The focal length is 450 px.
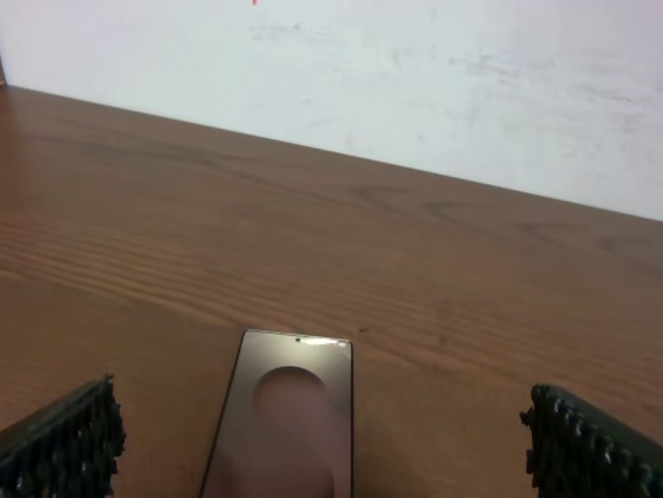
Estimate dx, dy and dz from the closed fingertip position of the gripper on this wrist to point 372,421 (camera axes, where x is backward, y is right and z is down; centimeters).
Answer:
(-18.1, 2.5, 7.2)

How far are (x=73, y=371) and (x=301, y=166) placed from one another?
0.356m

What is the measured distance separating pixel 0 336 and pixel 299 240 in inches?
9.36

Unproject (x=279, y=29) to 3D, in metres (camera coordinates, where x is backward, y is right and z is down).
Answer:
(-0.540, -0.062, -0.264)

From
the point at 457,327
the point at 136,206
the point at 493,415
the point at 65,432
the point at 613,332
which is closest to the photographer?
the point at 65,432

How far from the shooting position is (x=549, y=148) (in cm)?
57.5

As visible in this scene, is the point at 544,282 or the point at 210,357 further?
the point at 544,282

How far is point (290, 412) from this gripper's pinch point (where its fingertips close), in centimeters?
19.0

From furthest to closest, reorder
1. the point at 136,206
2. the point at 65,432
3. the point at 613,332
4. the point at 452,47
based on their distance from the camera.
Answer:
the point at 452,47
the point at 136,206
the point at 613,332
the point at 65,432

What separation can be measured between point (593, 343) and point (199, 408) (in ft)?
1.034

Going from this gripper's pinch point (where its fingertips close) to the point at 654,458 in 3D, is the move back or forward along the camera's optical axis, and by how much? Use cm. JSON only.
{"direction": "back", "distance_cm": 3.2}

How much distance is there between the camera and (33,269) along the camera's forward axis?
0.337m

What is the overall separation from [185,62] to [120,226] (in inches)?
11.06

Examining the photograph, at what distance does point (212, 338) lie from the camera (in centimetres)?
31.0

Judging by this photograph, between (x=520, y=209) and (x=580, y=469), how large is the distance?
1.735 ft

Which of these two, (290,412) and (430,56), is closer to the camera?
(290,412)

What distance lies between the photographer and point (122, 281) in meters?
0.343

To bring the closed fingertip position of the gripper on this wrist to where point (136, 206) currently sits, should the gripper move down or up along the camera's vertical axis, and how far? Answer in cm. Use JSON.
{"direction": "up", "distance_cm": 7.4}

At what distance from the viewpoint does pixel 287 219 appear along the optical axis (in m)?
0.454

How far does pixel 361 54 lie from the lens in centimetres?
54.3

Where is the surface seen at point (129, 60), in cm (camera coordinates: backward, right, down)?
(-58.2, -26.3, -24.5)

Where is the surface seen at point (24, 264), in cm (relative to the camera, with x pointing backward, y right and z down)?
(-34.0, -23.3, 1.2)

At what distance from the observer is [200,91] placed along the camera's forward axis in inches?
23.41

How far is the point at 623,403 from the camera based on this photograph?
0.320 meters

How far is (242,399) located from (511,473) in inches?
6.55

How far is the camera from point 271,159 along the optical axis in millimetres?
563

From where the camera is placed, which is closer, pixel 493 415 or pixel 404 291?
pixel 493 415
